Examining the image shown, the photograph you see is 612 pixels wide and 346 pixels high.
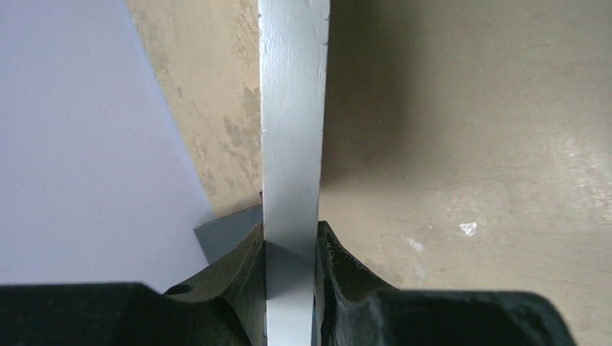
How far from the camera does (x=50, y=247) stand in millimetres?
520

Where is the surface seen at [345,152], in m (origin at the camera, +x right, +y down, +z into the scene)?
(0.045, -0.031, 0.407)

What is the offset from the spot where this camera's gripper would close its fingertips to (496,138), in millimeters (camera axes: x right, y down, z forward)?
(182, -60, 142)

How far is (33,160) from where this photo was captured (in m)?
0.53

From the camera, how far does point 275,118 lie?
0.10 m

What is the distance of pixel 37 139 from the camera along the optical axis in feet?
1.77

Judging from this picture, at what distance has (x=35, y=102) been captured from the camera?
0.55 m

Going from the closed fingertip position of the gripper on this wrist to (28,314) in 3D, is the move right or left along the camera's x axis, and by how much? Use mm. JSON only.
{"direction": "left", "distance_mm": 20}

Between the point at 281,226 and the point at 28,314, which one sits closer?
the point at 28,314

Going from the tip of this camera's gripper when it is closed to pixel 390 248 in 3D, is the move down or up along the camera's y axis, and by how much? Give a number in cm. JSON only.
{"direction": "down", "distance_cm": 7.0}

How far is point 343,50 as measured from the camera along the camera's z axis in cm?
36.4

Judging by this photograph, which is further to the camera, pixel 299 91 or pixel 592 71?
pixel 592 71

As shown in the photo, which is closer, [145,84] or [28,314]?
[28,314]

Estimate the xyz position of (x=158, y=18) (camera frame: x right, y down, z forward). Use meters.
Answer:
(-0.296, -0.307, 0.597)

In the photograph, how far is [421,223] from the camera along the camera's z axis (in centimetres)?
36.6

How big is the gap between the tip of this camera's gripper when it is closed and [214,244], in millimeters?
528

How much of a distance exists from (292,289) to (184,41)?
22.57 inches

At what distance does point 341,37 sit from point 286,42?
300mm

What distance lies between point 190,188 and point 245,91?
1.017 ft

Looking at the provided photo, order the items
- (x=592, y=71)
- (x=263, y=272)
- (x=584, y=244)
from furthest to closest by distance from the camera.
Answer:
(x=584, y=244), (x=592, y=71), (x=263, y=272)

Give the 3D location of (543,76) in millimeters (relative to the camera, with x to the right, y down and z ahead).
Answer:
(193, -82, 254)

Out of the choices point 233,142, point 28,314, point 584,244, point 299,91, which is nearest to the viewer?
point 28,314

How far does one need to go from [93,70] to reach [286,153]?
70.6 centimetres

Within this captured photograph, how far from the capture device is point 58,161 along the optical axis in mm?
552

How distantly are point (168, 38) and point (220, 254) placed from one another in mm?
436

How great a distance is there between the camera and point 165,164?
2.219 feet

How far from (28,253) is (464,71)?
679 millimetres
